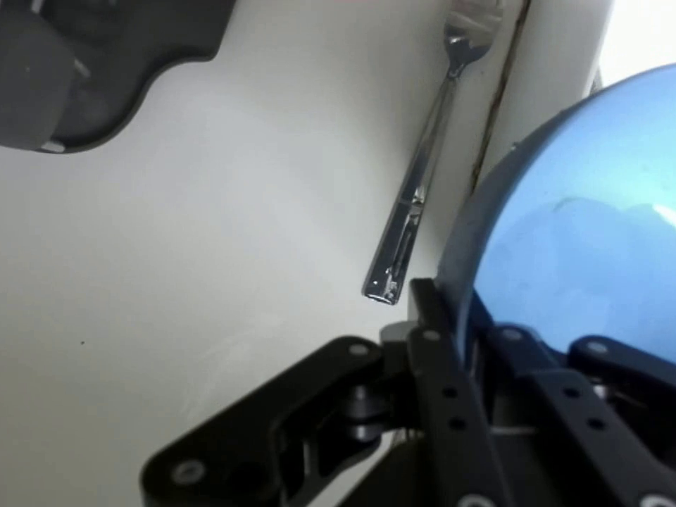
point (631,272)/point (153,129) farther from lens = point (153,129)
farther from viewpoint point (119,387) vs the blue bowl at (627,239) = point (119,387)
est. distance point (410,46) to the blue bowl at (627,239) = 147 mm
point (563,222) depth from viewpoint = 189 mm
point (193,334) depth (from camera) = 270 mm
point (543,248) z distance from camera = 190 mm
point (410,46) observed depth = 270 mm
